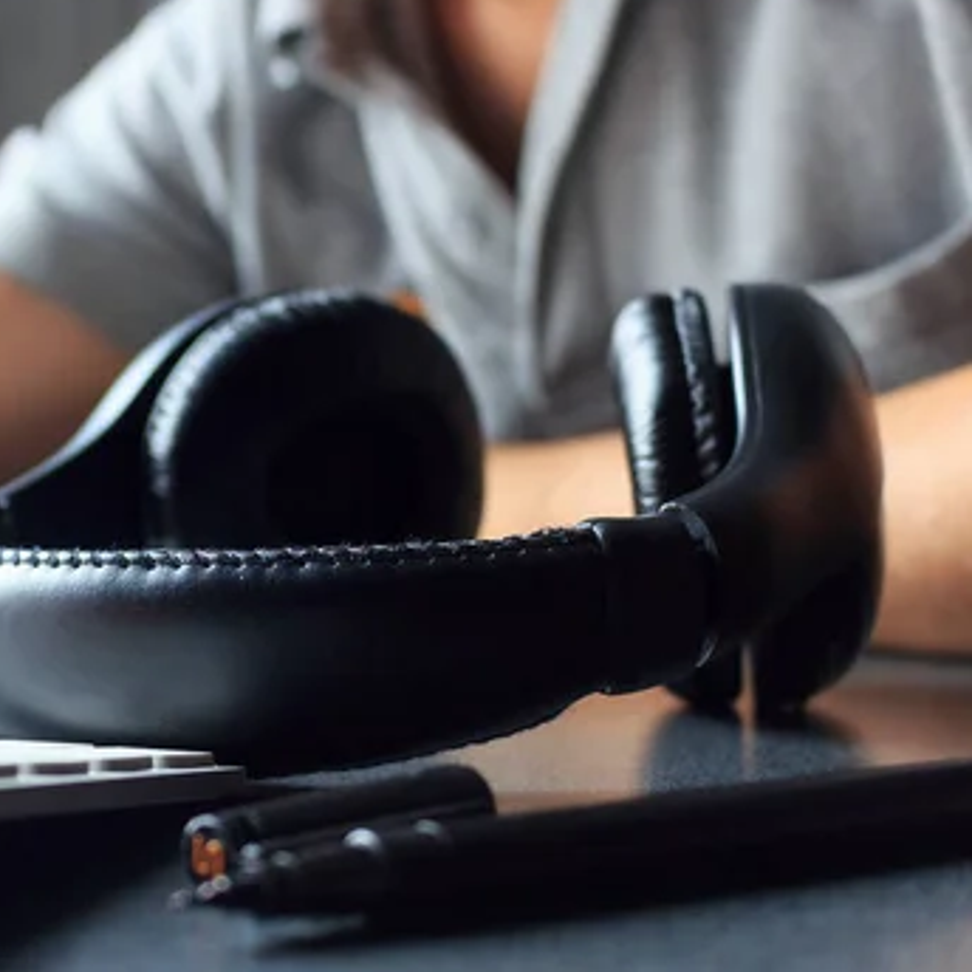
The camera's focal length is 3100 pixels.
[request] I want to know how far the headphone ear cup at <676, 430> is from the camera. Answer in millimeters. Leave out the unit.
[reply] 612
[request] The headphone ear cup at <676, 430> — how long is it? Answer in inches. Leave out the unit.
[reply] 3.2
